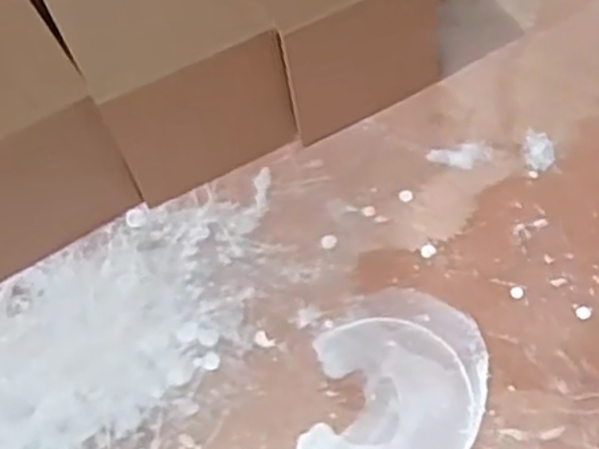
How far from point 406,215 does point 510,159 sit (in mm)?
81

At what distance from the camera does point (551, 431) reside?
1.505 ft

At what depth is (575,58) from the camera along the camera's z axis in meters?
0.584

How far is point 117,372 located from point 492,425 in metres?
0.218

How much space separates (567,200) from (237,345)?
0.737 ft

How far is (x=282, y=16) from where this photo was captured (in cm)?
49.6

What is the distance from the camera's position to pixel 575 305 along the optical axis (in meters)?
0.494

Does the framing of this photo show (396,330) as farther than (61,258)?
No

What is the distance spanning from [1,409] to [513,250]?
12.32 inches

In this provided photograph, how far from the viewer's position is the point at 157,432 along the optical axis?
49.1cm

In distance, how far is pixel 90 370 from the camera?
1.696 ft

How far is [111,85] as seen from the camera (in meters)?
0.481

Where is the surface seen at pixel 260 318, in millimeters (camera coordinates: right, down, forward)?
(-22, 56, 516)

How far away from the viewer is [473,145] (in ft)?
1.842

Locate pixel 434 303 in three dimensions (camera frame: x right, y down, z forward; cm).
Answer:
(8.1, 4.8, 50.7)

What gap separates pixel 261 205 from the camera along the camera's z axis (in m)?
0.558

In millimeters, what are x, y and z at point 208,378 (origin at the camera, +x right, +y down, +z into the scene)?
(-51, 88, 502)

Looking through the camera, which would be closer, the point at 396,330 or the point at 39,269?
the point at 396,330

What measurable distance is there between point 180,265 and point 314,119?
126 mm

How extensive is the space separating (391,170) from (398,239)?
53 millimetres
